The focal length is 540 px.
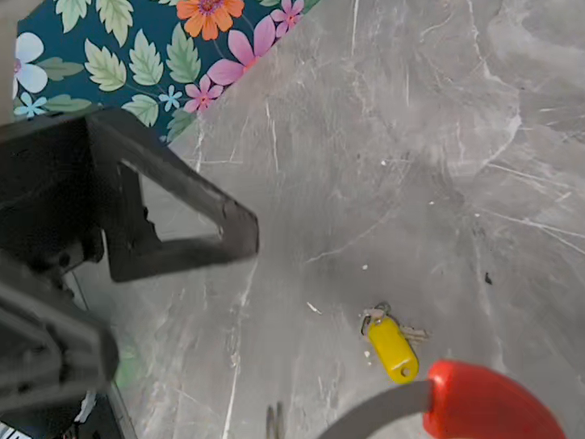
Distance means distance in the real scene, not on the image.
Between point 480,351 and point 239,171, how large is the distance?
0.32 metres

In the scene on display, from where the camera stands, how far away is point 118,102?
28.84 inches

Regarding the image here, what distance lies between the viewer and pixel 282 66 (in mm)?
680

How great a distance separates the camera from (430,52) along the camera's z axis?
0.56 meters

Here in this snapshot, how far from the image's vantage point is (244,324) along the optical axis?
46.8 centimetres

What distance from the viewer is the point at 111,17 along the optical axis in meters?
0.68

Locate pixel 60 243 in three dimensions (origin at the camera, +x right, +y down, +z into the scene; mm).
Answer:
(-92, 8, 214)

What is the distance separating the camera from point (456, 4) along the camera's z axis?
0.58 metres

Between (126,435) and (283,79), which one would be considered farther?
(283,79)

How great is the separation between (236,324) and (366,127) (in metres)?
0.22

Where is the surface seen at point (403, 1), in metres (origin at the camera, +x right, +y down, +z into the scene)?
(0.132, -0.245, 0.634)

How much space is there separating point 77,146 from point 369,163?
1.122 feet

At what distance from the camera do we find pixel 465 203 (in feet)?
1.41

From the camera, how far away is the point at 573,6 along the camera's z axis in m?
0.50

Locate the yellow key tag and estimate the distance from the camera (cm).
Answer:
[391,353], 38.0 cm

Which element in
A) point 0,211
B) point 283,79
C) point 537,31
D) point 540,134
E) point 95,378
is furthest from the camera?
point 283,79

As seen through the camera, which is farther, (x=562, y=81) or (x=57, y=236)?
(x=562, y=81)

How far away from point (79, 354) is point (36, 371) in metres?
0.01
